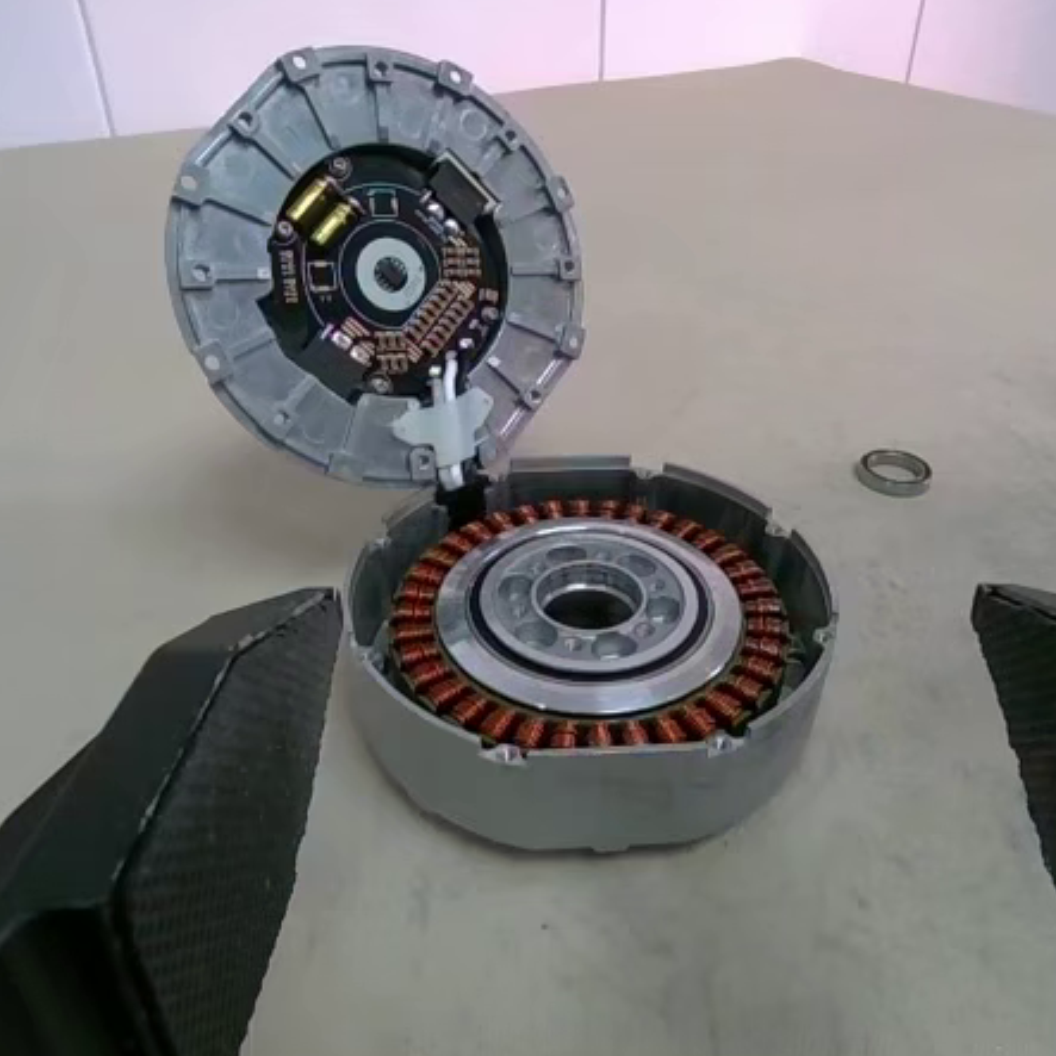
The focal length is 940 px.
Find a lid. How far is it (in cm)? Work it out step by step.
Position in the image: (375, 249)
Opposite edges: (225, 117), (529, 420)
Size in the image = √((529 - 225)² + (420 - 117)²) = 429 px
Actual size ≈ 7.0 cm
Depth = focal length · actual size / size in the image = 940 · 7.0 / 429 = 15.3 cm
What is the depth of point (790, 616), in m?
0.16
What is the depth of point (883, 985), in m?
0.11
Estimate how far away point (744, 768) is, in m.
0.13
